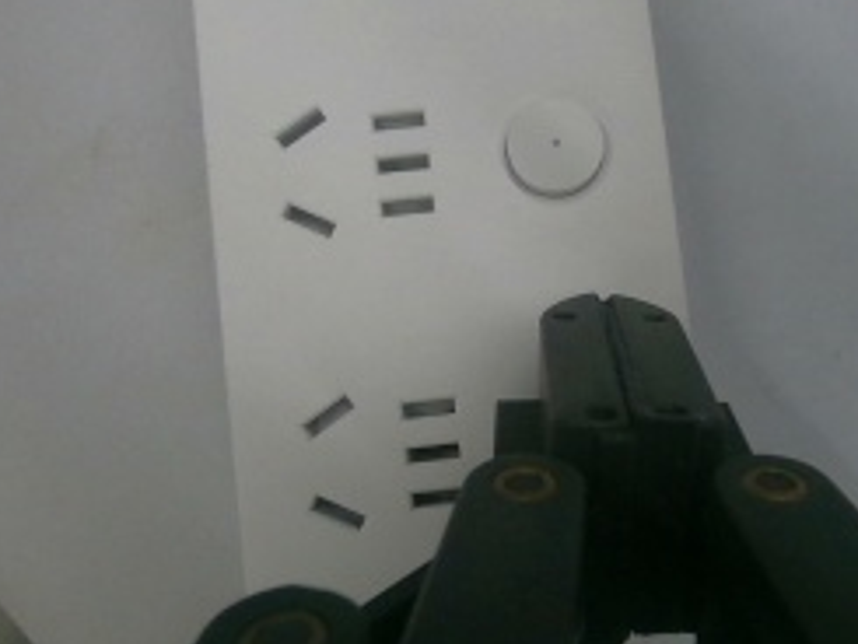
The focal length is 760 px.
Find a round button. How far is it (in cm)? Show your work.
Pixel: (558, 134)
Opposite edges: (506, 148), (604, 148)
Apparent size = 604 - 506 = 98 px
True size ~ 1.4 cm
Depth = focal length * true size / apparent size = 760 * 1.4 / 98 = 10.9 cm
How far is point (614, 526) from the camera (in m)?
0.076
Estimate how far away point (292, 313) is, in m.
0.109
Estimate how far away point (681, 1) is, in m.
0.144
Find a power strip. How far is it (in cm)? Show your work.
Pixel: (443, 190)
Opposite edges: (219, 251), (669, 212)
Apparent size = sqrt((669 - 219)**2 + (251 - 212)**2) = 452 px
True size ~ 6.5 cm
Depth = focal length * true size / apparent size = 760 * 6.5 / 452 = 10.9 cm
